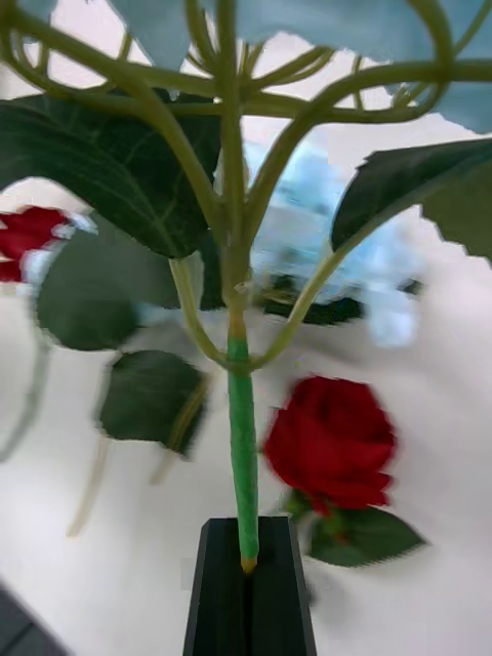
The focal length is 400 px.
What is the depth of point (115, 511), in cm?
37.7
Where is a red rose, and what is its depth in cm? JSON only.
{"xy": [325, 441], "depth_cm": 21.3}
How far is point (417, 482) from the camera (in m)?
0.25
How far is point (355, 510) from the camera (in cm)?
24.5
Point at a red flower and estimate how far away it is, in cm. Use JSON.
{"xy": [30, 229], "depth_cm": 36.3}
